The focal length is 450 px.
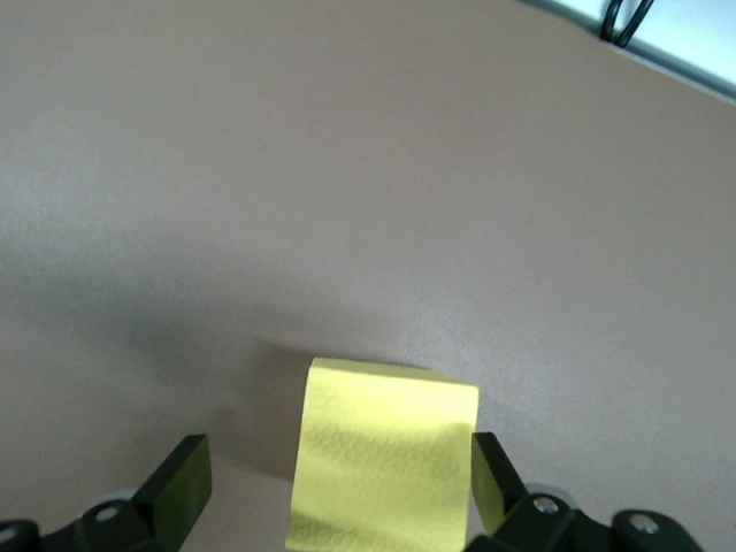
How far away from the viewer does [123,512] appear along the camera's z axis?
0.340 ft

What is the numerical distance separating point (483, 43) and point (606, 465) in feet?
0.75

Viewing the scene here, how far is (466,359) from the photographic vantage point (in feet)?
0.72

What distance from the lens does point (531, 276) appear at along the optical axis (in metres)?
0.23

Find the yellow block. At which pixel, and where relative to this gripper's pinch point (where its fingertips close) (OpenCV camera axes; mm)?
(384, 454), offset (15, -1, -18)

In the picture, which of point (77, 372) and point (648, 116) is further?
point (648, 116)

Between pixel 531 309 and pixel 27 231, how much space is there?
248 mm

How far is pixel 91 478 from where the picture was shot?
0.20 m

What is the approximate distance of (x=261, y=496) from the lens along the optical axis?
20.2 cm

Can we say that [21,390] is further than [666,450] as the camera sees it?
No

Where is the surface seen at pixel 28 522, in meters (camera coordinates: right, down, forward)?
(-0.077, 0.055, 0.100)

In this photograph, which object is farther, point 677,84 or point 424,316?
point 677,84

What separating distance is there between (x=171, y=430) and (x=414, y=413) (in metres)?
0.12

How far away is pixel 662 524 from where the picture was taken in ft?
0.31

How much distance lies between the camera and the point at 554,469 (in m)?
0.21

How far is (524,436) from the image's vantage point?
21.6 cm

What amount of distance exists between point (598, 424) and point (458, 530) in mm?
114

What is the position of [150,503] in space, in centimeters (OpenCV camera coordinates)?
(-5.6, 5.8, 11.2)
